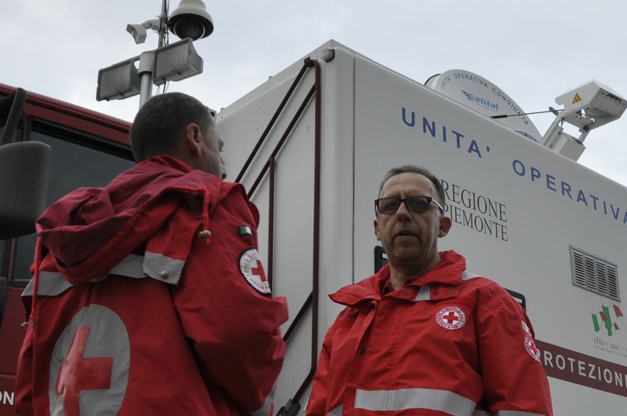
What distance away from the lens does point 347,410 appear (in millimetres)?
2974

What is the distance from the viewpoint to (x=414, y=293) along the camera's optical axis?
3101mm

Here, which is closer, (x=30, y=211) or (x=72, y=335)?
(x=72, y=335)

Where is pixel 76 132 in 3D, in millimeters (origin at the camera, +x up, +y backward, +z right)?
(315, -4418, -986)

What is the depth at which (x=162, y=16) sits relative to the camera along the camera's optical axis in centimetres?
982

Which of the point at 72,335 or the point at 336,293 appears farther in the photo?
the point at 336,293

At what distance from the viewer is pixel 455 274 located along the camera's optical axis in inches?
123

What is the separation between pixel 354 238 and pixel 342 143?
0.42 m

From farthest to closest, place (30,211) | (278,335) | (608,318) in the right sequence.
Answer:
1. (608,318)
2. (30,211)
3. (278,335)

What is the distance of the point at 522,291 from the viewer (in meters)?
4.81

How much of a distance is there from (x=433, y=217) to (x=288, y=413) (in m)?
1.23

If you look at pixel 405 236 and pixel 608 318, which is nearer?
pixel 405 236

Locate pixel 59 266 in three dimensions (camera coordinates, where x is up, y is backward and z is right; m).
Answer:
(-0.14, -2.54, -0.61)

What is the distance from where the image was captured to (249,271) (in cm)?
246

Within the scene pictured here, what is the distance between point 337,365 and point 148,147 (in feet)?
2.88

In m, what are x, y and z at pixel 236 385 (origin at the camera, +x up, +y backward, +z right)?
(-0.41, -2.35, -0.17)

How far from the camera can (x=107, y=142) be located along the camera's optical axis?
4.52 m

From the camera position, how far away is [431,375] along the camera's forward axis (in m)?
2.86

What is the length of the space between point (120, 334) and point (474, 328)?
43.5 inches

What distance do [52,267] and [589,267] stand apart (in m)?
3.44

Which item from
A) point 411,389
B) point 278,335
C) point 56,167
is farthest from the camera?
point 56,167

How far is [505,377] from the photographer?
2.86m

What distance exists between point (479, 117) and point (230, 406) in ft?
9.71
